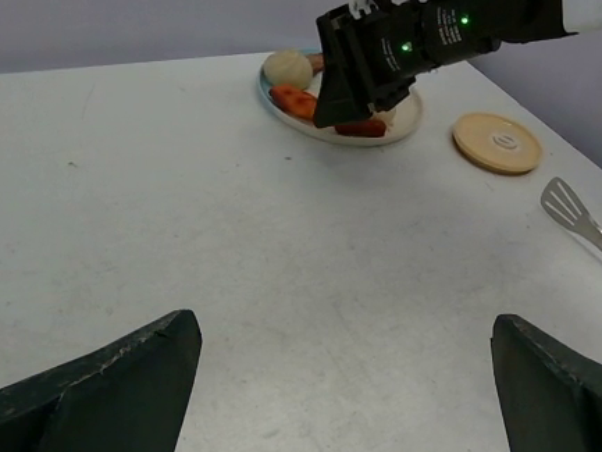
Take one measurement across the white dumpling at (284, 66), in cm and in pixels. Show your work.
Actual span ≈ 5.6 cm
Opposite edges: (265, 63), (311, 72)
Span in the image = √((311 − 265)² + (72 − 63)²) = 47 px
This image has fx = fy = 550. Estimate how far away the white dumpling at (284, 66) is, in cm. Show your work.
Depth = focal length × actual span / span in the image = 550 × 5.6 / 47 = 65.5 cm
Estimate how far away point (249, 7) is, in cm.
68.0
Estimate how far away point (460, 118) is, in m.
0.696
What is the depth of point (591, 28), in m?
0.354
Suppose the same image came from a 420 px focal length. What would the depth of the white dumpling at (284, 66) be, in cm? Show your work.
Depth = focal length × actual span / span in the image = 420 × 5.6 / 47 = 50.0 cm
